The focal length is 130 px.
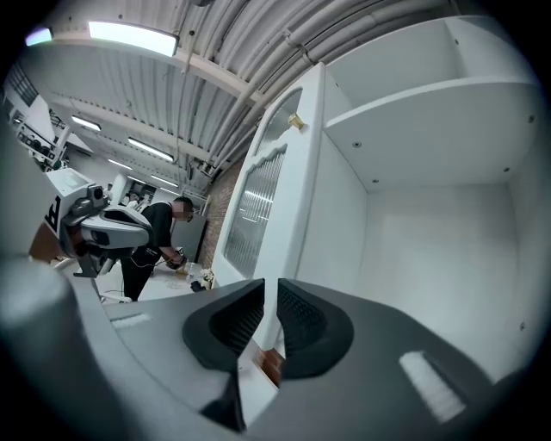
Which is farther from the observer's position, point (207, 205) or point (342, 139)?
point (207, 205)

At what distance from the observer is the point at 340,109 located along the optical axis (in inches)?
8.44

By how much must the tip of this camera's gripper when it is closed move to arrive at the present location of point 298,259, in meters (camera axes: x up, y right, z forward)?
(0.008, 0.032, 0.029)

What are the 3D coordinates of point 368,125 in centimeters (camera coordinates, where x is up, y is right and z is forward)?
(13.2, 13.4, 13.9)

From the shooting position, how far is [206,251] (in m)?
1.808

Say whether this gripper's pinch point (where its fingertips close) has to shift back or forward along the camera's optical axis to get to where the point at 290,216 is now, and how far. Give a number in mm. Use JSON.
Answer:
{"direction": "forward", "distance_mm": 41}

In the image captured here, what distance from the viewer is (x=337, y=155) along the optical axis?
193 mm

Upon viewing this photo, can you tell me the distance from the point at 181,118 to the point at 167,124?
18.89 inches

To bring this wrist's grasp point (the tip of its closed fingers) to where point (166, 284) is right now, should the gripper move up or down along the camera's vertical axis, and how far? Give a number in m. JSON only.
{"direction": "down", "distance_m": 0.549}

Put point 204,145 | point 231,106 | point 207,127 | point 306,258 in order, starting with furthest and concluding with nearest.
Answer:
1. point 204,145
2. point 207,127
3. point 231,106
4. point 306,258

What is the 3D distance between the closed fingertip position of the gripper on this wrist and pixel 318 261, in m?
0.081

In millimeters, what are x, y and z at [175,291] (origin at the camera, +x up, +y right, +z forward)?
(-619, -836, 854)

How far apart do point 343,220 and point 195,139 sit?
310.4cm

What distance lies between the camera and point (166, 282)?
37.12 inches

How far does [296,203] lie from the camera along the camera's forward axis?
5.75 inches

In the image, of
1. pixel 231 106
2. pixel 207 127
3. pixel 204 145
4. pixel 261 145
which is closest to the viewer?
pixel 261 145

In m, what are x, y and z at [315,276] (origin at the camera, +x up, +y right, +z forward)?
(-0.075, 0.052, 0.155)

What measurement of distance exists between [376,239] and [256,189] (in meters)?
0.303

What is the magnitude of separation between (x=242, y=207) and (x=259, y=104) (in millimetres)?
1180

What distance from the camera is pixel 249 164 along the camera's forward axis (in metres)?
0.348

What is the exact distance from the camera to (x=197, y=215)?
6.963 feet

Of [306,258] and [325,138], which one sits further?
[325,138]

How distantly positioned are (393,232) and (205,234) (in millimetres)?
2424

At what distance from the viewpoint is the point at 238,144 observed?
5.076ft

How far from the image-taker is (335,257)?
184 millimetres

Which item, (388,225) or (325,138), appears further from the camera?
(388,225)

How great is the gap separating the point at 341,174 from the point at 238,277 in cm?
26.2
